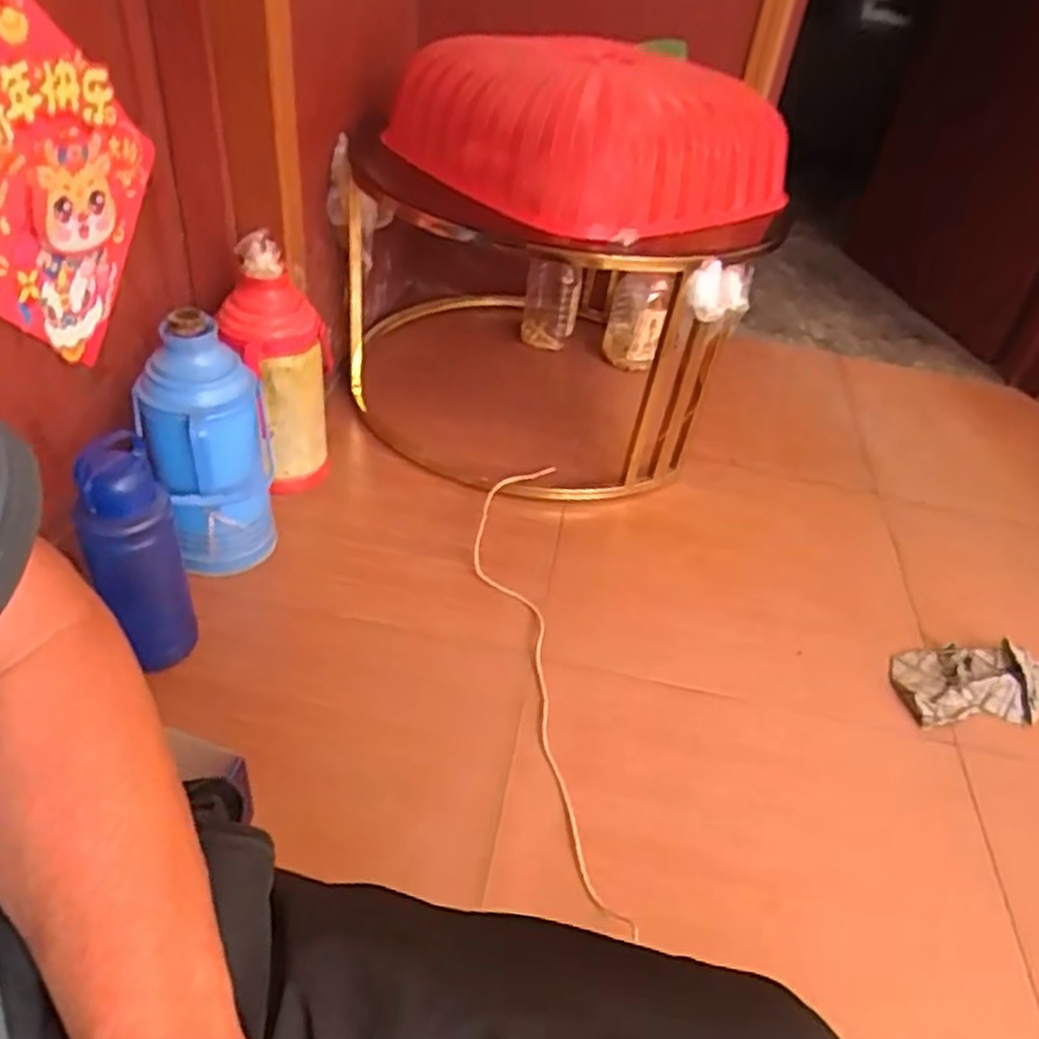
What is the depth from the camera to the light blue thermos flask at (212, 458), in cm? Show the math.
Edge pixels: (181, 308), (224, 576)
Real size parallel to the image plane ≈ 36.7 cm
Size in pixels = √((224 - 181)² + (576 - 308)²) = 271 px
Focal length ≈ 790 px
Depth = focal length · real size / size in pixels = 790 · 36.7 / 271 = 107.0 cm
